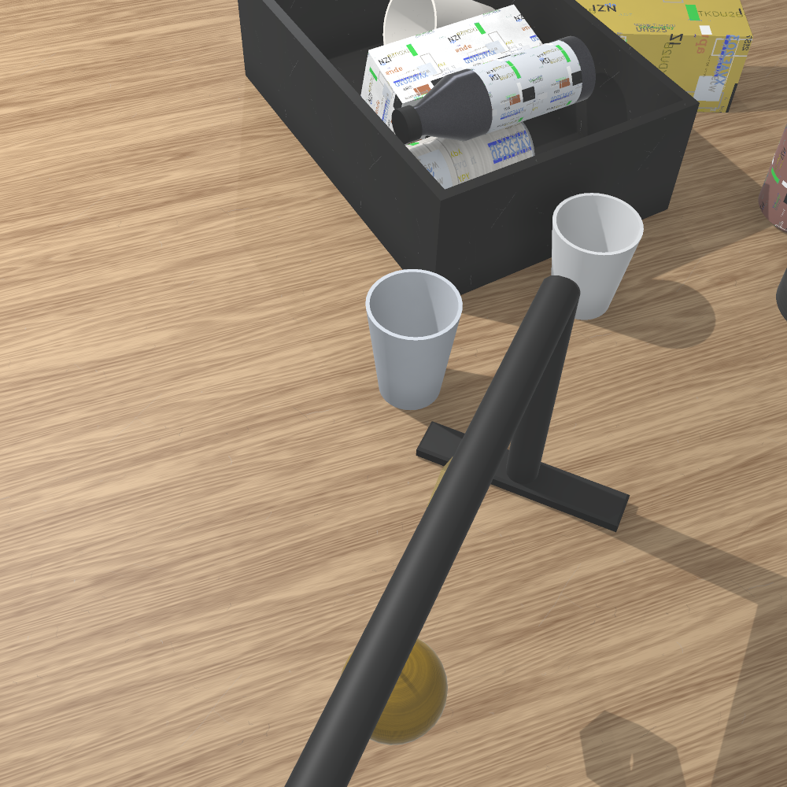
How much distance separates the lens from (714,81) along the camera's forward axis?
104.7cm

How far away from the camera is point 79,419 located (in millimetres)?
816

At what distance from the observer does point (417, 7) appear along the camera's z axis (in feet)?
3.520

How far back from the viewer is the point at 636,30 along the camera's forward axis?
1008mm

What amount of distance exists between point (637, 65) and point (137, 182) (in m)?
0.474

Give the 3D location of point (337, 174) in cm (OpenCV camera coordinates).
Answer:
(-5.3, -20.6, 97.6)

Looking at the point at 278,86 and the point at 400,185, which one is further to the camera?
the point at 278,86

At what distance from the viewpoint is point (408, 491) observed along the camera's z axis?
0.782 meters

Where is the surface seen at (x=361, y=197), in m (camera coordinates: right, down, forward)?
(-0.029, -0.178, 0.945)

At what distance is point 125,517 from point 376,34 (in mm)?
637

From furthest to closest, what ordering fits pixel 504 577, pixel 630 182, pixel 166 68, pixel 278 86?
pixel 166 68 > pixel 278 86 > pixel 630 182 > pixel 504 577

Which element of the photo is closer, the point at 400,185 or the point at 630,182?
the point at 400,185

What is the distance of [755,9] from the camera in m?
1.199

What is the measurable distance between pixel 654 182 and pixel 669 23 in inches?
7.52

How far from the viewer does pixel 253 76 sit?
1080mm

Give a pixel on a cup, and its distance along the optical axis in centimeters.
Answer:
(412,315), 81.9 centimeters

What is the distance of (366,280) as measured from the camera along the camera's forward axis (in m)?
0.917

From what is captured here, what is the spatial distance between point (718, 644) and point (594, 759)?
0.405 feet
